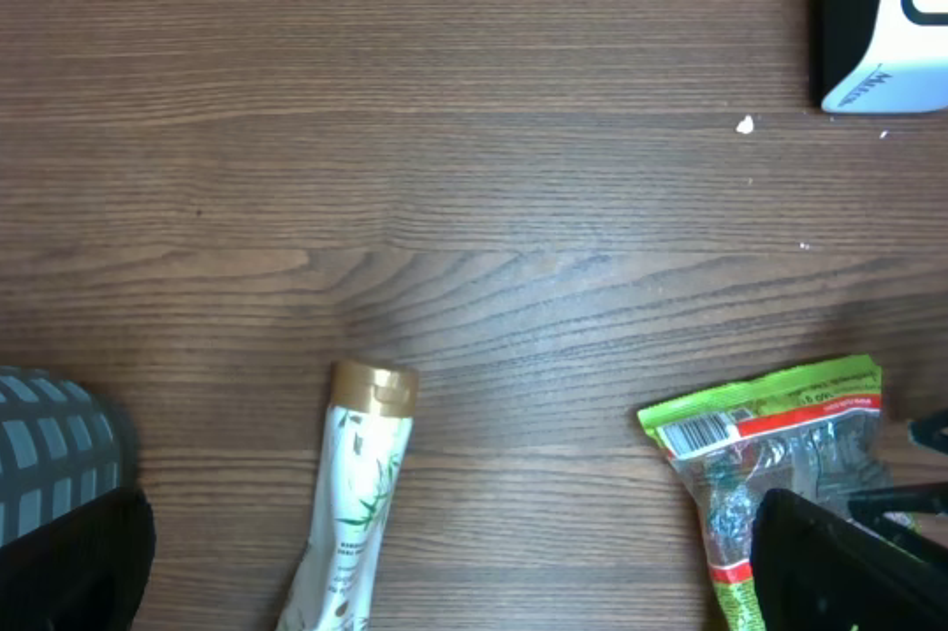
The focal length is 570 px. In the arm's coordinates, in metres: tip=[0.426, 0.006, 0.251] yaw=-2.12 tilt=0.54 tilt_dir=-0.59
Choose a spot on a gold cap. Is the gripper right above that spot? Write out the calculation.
Gold cap: at (375, 387)
Where the gripper would land: (434, 407)
Error right in the picture ≈ -0.031 m
Error up in the picture ≈ 0.014 m
Picture right, in the arm's axes = (cos(yaw), sin(yaw)) = (cos(-2.12), sin(-2.12)) = (-0.522, -0.853)
Picture up, in the arm's axes = (-sin(yaw), cos(yaw)) = (0.853, -0.522)
Move = error right × picture right + error up × picture up = -0.031 × (-0.522, -0.853) + 0.014 × (0.853, -0.522) = (0.028, 0.019) m
New position = tip + move = (0.426, 0.006) + (0.028, 0.019) = (0.454, 0.025) m
Length of the move = √(0.028² + 0.019²) = 0.034 m
Lined up (within 0.02 m)? 0.034 ≥ 0.02, so no
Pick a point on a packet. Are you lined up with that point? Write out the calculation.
Packet: at (772, 431)
Where the gripper would land: (434, 407)
Error right in the picture ≈ 0.198 m
Error up in the picture ≈ -0.011 m
Picture right, in the arm's axes = (cos(yaw), sin(yaw)) = (cos(-2.12), sin(-2.12)) = (-0.522, -0.853)
Picture up, in the arm's axes = (-sin(yaw), cos(yaw)) = (0.853, -0.522)
Move = error right × picture right + error up × picture up = 0.198 × (-0.522, -0.853) + (-0.011) × (0.853, -0.522) = (-0.113, -0.163) m
New position = tip + move = (0.426, 0.006) + (-0.113, -0.163) = (0.313, -0.157) m
Length of the move = √((-0.113)² + (-0.163)²) = 0.198 m
Lined up (within 0.02 m)? 0.198 ≥ 0.02, so no
